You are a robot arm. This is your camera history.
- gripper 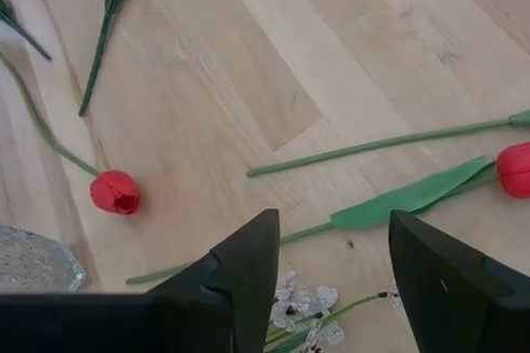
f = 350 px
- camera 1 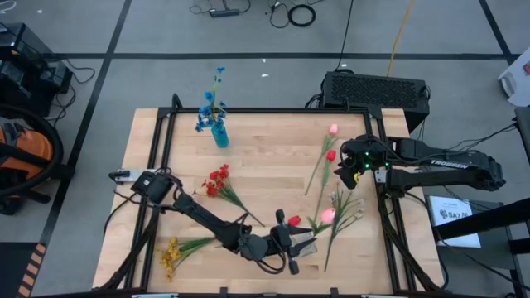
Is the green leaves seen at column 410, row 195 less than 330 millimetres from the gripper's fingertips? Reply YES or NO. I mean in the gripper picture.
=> YES
